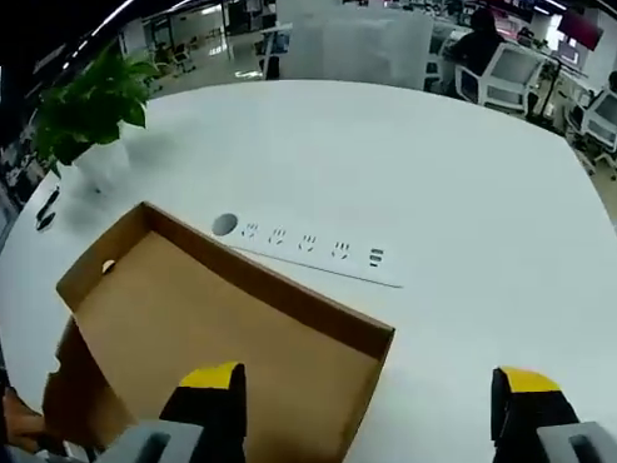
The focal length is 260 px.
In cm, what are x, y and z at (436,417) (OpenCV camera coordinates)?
(11.7, 18.2, 18.8)

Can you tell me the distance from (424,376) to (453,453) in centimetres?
9.4

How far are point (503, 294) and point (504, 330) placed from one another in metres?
0.048

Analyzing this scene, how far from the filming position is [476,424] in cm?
17.1

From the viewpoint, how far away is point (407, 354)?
23.3 centimetres

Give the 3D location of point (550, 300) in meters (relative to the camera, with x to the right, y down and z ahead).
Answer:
(0.315, 0.088, 0.231)

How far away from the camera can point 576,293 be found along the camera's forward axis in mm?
226

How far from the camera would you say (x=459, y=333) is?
236mm

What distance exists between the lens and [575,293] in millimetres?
227

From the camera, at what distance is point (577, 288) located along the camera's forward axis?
23.0 cm

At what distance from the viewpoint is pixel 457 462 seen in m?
0.149

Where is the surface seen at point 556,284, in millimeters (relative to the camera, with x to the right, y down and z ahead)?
(341, 69, 242)

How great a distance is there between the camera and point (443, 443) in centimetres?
16.8

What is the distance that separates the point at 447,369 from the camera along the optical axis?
0.216 m

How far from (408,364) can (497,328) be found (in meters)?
0.118
